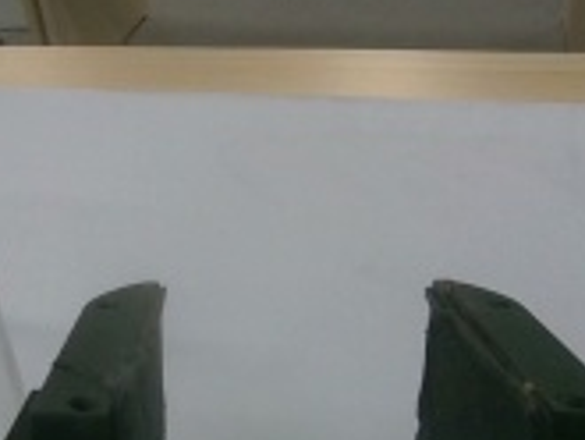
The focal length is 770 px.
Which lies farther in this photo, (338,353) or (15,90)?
(15,90)

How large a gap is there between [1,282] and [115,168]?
79 mm

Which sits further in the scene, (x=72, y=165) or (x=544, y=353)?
(x=72, y=165)

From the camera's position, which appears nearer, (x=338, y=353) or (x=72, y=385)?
(x=72, y=385)

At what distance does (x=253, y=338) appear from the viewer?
0.236m

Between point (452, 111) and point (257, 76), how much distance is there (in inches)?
4.91

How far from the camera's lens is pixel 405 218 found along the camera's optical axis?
28.6cm

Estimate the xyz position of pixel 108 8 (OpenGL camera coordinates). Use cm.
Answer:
(-48.8, 55.0, -204.7)

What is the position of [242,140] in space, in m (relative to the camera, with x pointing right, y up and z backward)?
(-0.022, 0.034, -0.338)

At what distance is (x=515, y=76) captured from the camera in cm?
41.8

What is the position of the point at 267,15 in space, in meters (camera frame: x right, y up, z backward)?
(-0.078, 0.578, -2.275)

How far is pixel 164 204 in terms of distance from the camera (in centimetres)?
30.0

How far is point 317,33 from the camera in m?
2.152

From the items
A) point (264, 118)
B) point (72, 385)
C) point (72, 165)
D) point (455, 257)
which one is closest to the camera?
point (72, 385)

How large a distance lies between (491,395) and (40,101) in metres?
0.342

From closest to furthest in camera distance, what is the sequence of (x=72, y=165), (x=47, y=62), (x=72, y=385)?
(x=72, y=385), (x=72, y=165), (x=47, y=62)

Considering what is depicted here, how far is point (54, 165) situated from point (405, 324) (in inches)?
6.77

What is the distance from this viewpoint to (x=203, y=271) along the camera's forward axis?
26.4 cm

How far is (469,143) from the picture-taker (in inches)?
12.84

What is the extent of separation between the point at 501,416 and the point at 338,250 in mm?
194

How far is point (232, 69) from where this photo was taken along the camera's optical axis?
0.442 metres

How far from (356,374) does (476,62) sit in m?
0.260

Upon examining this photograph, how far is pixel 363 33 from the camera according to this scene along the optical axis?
7.010 ft
